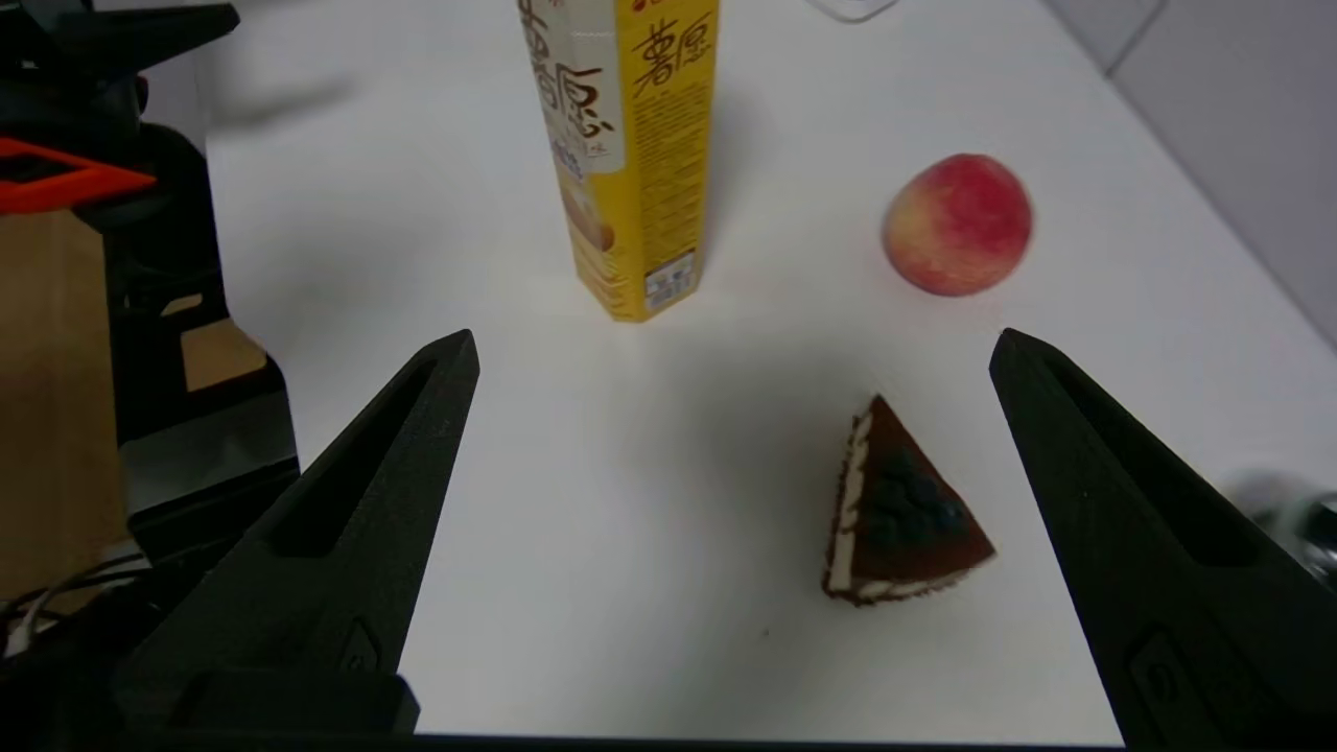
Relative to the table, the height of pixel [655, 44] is 8 inches.
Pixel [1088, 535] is 10 inches above the table.
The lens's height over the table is 14 inches.
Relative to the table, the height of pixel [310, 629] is 11 inches.
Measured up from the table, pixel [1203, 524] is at 11 inches.
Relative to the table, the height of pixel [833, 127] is 0 inches.
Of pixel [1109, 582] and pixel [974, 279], pixel [974, 279] is lower.
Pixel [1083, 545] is 10 inches above the table.
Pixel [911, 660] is 0 inches above the table.
